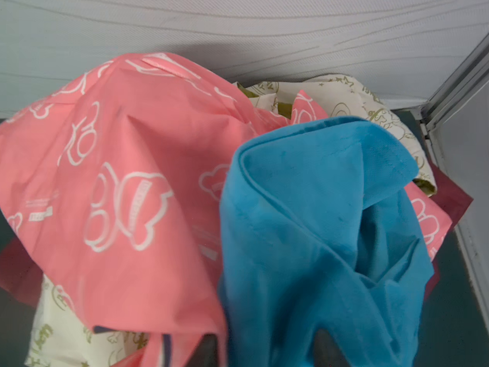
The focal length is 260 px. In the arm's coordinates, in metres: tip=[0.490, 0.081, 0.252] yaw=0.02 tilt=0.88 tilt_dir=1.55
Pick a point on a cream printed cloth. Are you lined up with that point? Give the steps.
Cream printed cloth: at (69, 354)
Spot straight below the gripper: (247, 326)
Gap right in the picture ≈ -0.160 m
Gap up in the picture ≈ -0.019 m
Picture right, in the arm's axes = (cos(yaw), sin(yaw)) = (cos(0.02), sin(0.02)) = (1.000, 0.020)
Picture up, in the arm's axes = (-sin(yaw), cos(yaw)) = (-0.020, 1.000)
Move = gap right × picture right + gap up × picture up = -0.160 × (1.000, 0.020) + (-0.019) × (-0.020, 1.000) = (-0.160, -0.022) m
New position = tip + move = (0.490, 0.081) + (-0.160, -0.022) = (0.330, 0.059) m
Distance to move = √((-0.160)² + (-0.022)²) = 0.162 m
Lined up (within 0.02 m)? 0.162 ≥ 0.02, so no
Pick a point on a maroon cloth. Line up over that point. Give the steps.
Maroon cloth: at (15, 273)
Spot straight below the gripper: (247, 326)
Gap right in the picture ≈ -0.265 m
Gap up in the picture ≈ 0.053 m
Picture right, in the arm's axes = (cos(yaw), sin(yaw)) = (cos(0.02), sin(0.02)) = (1.000, 0.020)
Picture up, in the arm's axes = (-sin(yaw), cos(yaw)) = (-0.020, 1.000)
Move = gap right × picture right + gap up × picture up = -0.265 × (1.000, 0.020) + 0.053 × (-0.020, 1.000) = (-0.266, 0.048) m
New position = tip + move = (0.490, 0.081) + (-0.266, 0.048) = (0.224, 0.129) m
Distance to move = √((-0.266)² + 0.048²) = 0.270 m
Lined up to begin with (within 0.02 m)? 0.270 ≥ 0.02, so no
